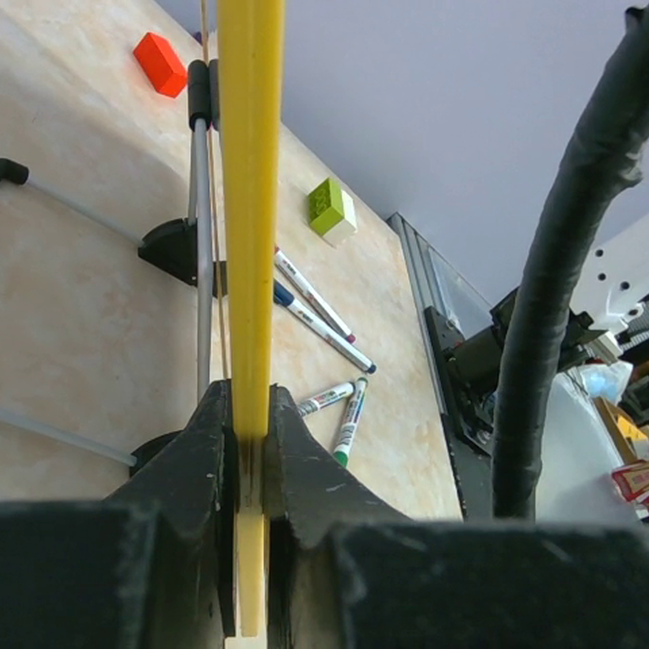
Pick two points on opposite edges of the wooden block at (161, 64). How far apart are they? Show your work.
Actual size ~ 5.7 cm
Endpoints: (143, 36), (179, 92)
Size in pixels = sqrt((179 - 143)**2 + (92 - 36)**2) = 67 px
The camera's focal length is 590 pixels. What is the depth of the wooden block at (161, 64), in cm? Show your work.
Depth = focal length * actual size / size in pixels = 590 * 5.7 / 67 = 50.2 cm
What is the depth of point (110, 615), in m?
0.03
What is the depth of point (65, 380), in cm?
27.0
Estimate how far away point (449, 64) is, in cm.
72.7
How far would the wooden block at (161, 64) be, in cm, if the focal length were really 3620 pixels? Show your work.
Depth = focal length * actual size / size in pixels = 3620 * 5.7 / 67 = 308.0 cm
